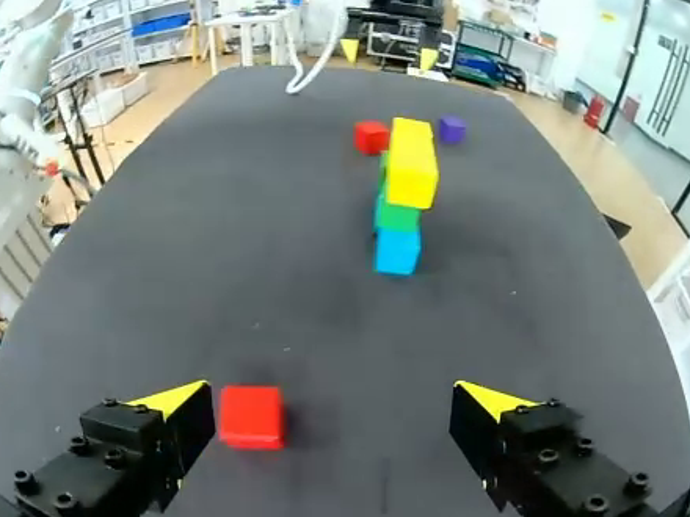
Q1. how wide is the blue cube at [399, 246], more than 6 cm? True or false?
A1. false

Q2. Please report the distance between the lens and the blue cube at [399, 246]. Answer in cm.
A2. 25 cm

Q3. i need the depth for the yellow cube at [413, 165]
Answer in cm.
A3. 21 cm

Q4. What's the range from the camera to the purple cube at [450, 126], in cm?
A4. 41 cm

